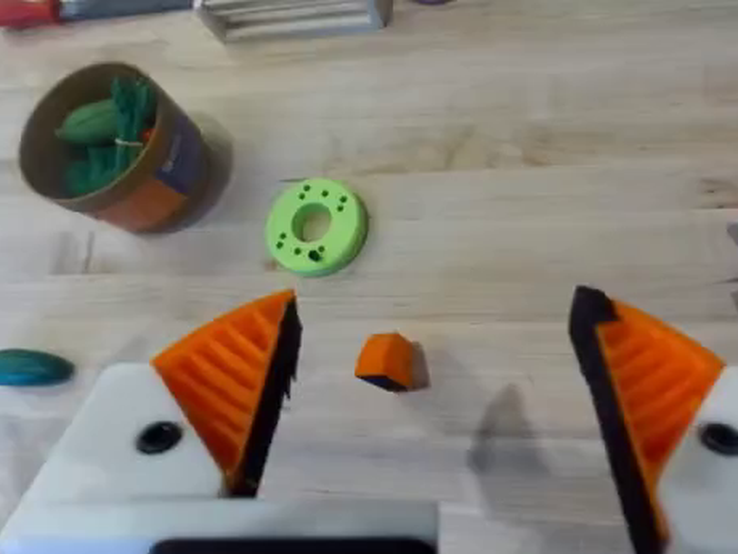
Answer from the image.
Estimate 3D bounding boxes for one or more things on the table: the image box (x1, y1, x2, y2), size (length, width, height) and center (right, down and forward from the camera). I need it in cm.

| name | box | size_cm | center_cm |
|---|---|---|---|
| orange block | [355, 332, 417, 393] | [3.8, 2.6, 8.8] | [1.8, 6.3, 43.3] |

